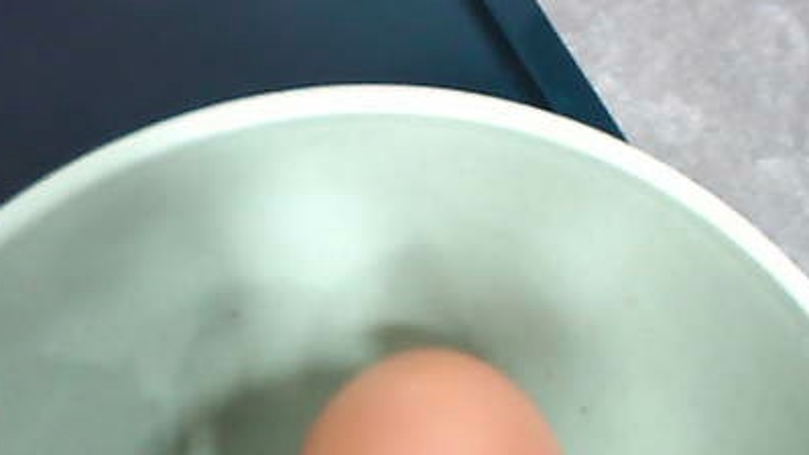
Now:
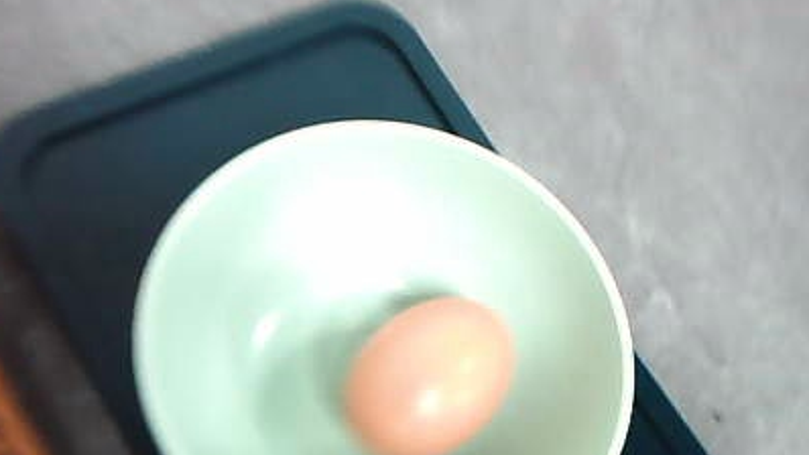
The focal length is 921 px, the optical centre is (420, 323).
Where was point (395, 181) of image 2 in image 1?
[406, 201]
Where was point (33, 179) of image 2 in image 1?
out of view
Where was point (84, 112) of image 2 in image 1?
out of view
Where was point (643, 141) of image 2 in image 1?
out of view
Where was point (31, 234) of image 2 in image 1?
out of view
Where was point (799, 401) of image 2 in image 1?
out of view
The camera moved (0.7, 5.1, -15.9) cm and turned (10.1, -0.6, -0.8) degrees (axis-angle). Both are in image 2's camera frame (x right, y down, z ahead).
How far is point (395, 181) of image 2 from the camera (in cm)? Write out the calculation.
Match in image 1: (406, 201)
Lens distortion: small
With the camera's turn undone = (406, 201) rotated by (-10.1, 0.6, 0.8) degrees = (416, 364)
Parallax in y = 364 - 181 = 183 px
Pixels from centre = 364 - 323 = 41 px
Depth = (focal length * move down - pixels from centre * move ahead) / parallax = (921 * 5.1 - 41 * (-15.9)) / 183 = (4697.1 - (-651.9)) / 183 = 5349 / 183 = 29.2 cm
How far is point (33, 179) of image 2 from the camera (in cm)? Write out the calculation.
Match in image 1: out of view, so can't triangulate
Estimated depth ≈ 30.6 cm
